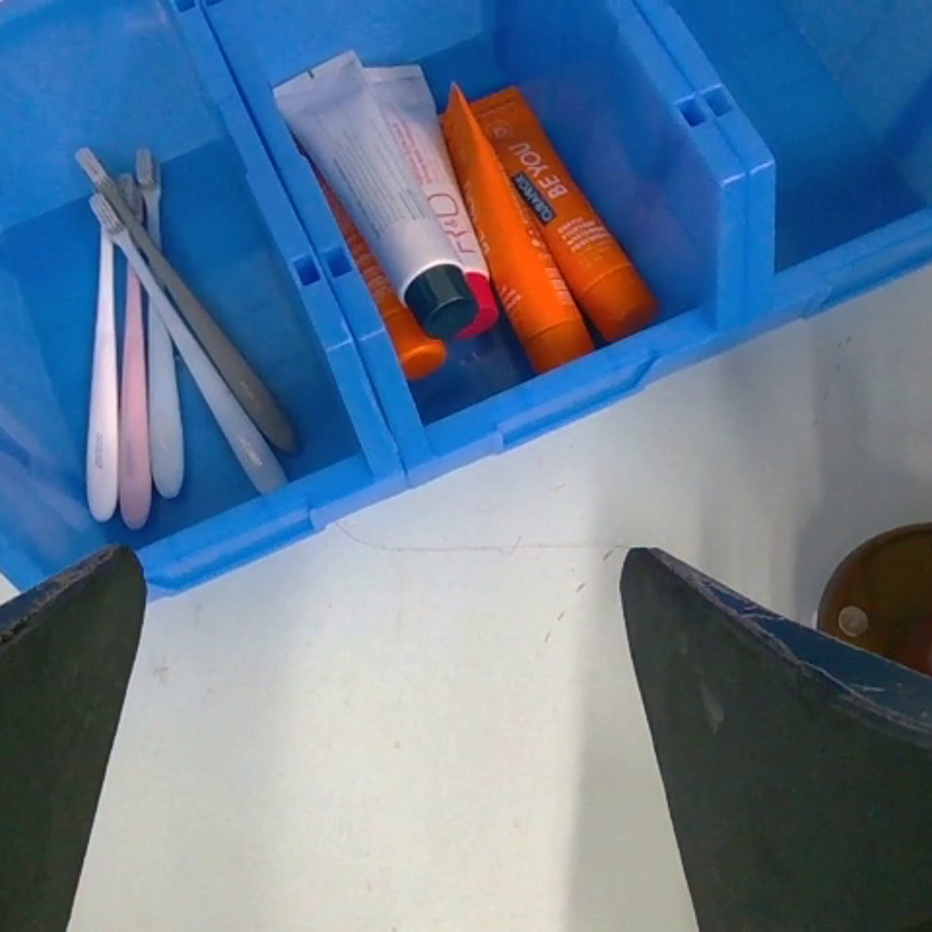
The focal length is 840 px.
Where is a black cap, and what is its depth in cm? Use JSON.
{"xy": [441, 305], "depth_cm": 34.6}
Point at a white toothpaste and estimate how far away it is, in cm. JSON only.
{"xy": [332, 115], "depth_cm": 40.5}
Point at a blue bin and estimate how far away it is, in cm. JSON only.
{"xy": [802, 140], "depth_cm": 42.3}
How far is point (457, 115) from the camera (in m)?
0.40
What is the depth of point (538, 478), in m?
0.39
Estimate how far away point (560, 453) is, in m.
0.39
